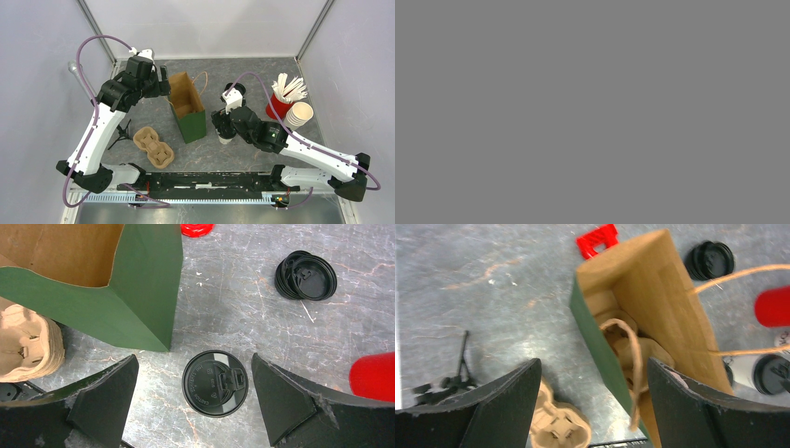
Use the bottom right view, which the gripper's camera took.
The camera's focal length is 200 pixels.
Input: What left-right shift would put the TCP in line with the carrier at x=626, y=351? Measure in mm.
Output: right 62 millimeters
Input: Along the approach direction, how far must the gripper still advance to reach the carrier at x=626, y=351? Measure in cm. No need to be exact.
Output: roughly 14 centimeters
